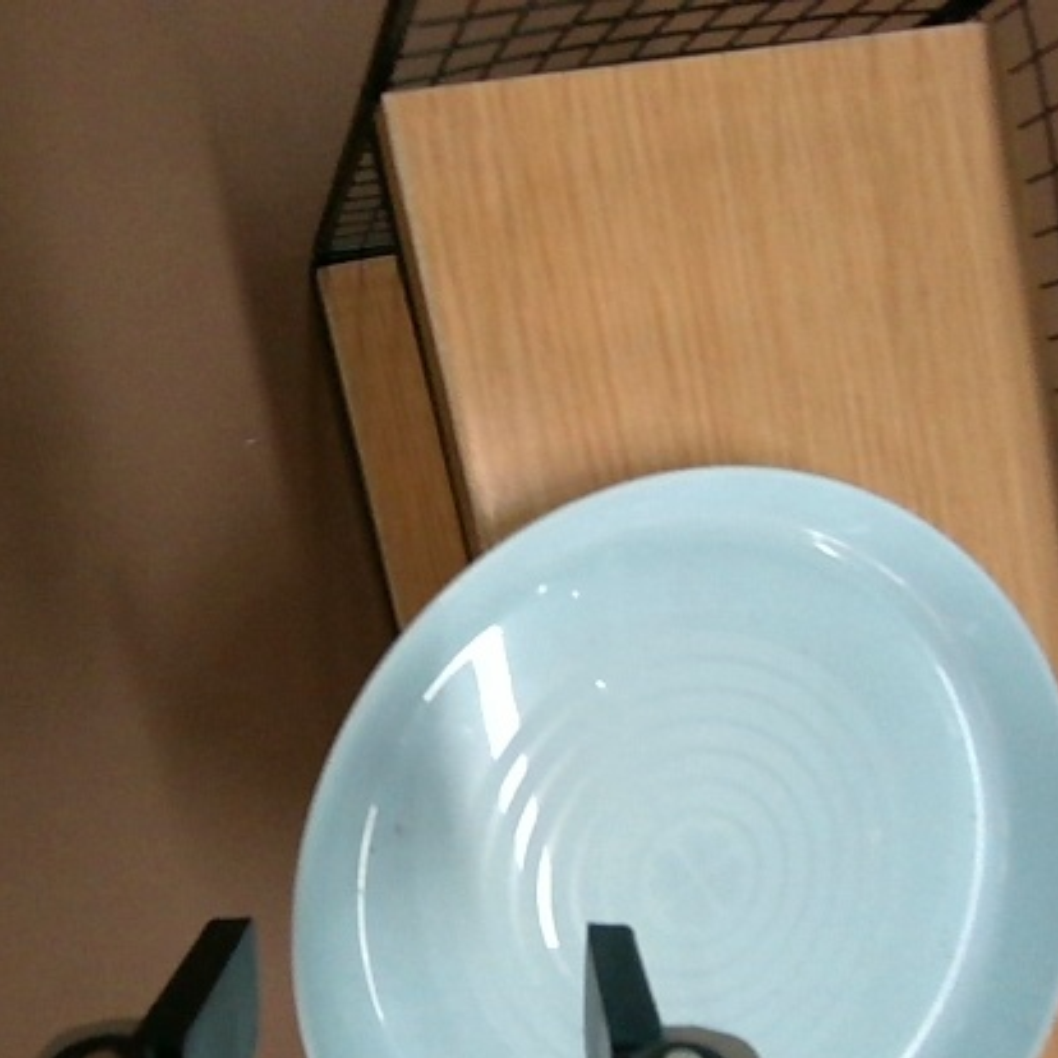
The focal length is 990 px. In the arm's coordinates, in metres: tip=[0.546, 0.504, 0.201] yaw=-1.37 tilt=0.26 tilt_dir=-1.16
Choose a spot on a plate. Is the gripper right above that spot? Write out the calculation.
Plate: at (727, 714)
Where the gripper would land: (389, 901)
Gap right in the picture ≈ 0.077 m
Gap up in the picture ≈ 0.033 m
Picture right, in the arm's axes = (cos(yaw), sin(yaw)) = (cos(-1.37), sin(-1.37)) = (0.199, -0.980)
Picture up, in the arm's axes = (-sin(yaw), cos(yaw)) = (0.980, 0.199)
Move = gap right × picture right + gap up × picture up = 0.077 × (0.199, -0.980) + 0.033 × (0.980, 0.199) = (0.048, -0.069) m
Target = tip + move = (0.546, 0.504) + (0.048, -0.069) = (0.594, 0.435) m
Length of the move = √(0.048² + (-0.069)²) = 0.084 m
Lined up (within 0.02 m)? 0.084 ≥ 0.02, so no
